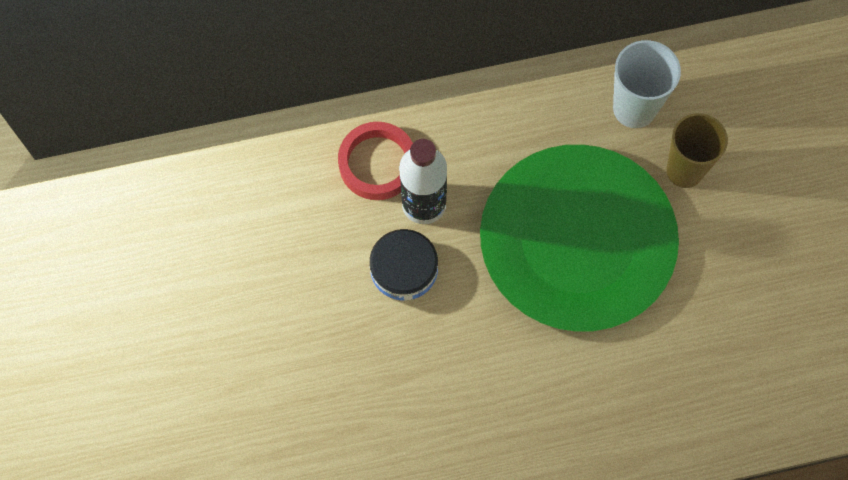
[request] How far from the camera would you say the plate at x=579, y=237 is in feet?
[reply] 5.5 ft or so.
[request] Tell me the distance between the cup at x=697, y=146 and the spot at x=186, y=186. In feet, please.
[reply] Roughly 2.1 ft.
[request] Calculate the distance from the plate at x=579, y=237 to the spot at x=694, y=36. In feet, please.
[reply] The distance is about 3.3 ft.
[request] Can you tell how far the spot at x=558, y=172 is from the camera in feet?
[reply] About 5.5 ft from the camera.
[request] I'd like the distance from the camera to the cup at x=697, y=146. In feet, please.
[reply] Roughly 5.5 ft.
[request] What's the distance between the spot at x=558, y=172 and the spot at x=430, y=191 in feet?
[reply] roughly 0.7 ft
